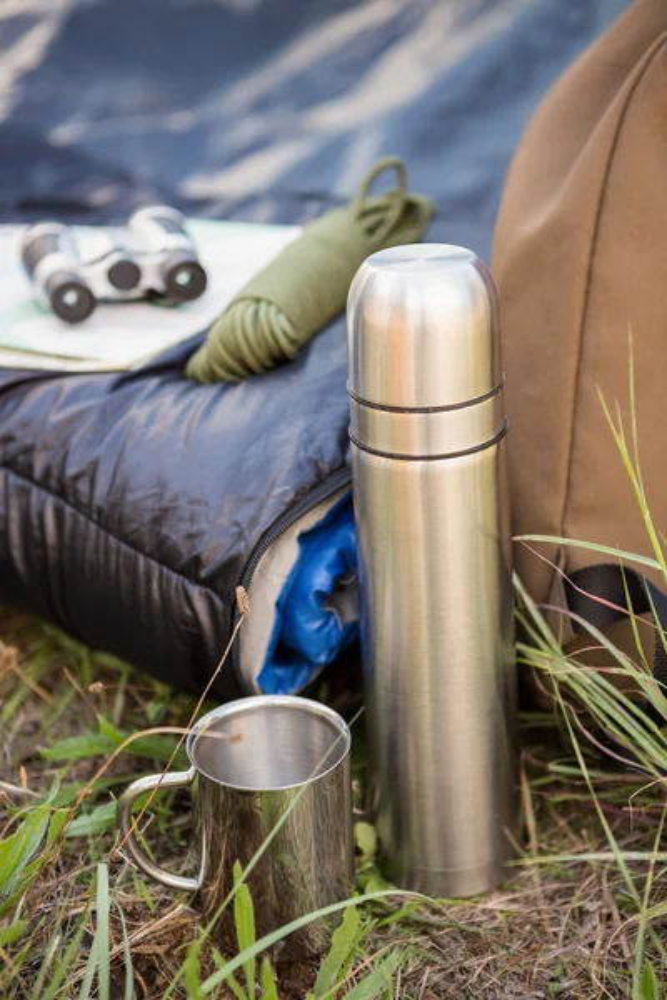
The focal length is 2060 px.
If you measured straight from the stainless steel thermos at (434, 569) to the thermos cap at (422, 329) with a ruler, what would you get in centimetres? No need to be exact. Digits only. 12
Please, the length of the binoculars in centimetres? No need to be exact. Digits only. 10
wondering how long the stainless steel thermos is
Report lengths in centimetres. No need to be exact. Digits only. 30
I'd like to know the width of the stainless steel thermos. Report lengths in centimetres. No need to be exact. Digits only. 7
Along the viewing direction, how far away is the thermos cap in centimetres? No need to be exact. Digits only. 90
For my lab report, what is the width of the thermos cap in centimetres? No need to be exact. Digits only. 7
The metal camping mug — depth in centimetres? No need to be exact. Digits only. 93
